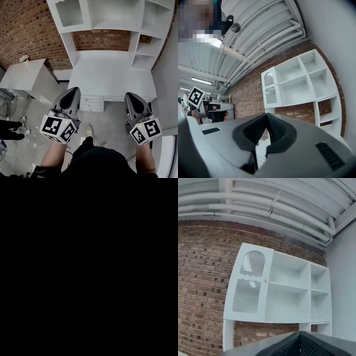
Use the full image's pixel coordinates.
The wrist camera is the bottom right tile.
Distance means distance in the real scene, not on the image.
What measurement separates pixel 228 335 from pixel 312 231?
62.22 inches

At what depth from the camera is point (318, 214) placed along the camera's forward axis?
1.264 meters

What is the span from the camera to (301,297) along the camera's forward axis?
83.4 centimetres

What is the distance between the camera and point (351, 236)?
903 millimetres

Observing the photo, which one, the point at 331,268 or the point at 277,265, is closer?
the point at 277,265

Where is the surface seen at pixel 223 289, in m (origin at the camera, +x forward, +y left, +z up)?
(0.942, 0.483, -0.227)

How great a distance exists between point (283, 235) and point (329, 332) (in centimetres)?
153.2

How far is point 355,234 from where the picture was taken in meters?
0.823

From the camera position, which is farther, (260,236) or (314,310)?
(260,236)

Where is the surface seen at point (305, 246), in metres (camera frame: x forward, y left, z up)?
(1.424, -0.651, 0.386)

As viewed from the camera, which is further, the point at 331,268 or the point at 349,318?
the point at 331,268

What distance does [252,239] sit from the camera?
4.246 ft

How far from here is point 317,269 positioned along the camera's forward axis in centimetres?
92.8

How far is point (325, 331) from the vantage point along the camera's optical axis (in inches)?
23.62

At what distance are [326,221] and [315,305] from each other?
5.000 feet

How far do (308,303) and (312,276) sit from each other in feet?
1.712

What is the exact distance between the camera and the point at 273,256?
0.924 m
